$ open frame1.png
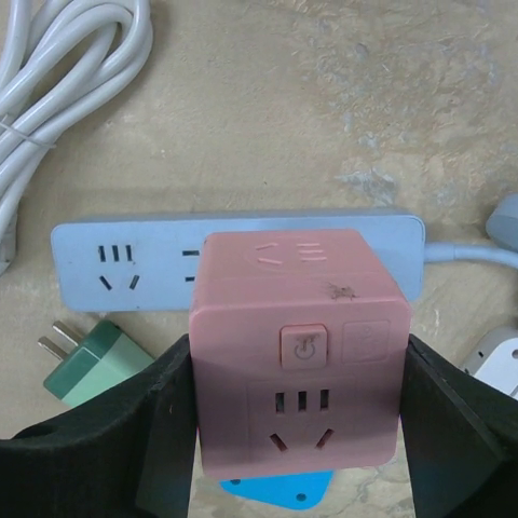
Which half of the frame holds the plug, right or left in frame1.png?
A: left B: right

A: left

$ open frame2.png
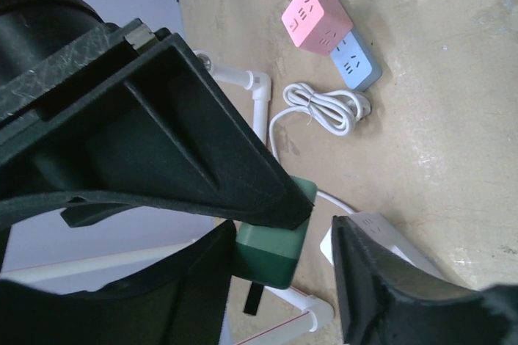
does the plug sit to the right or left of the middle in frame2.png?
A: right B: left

A: right

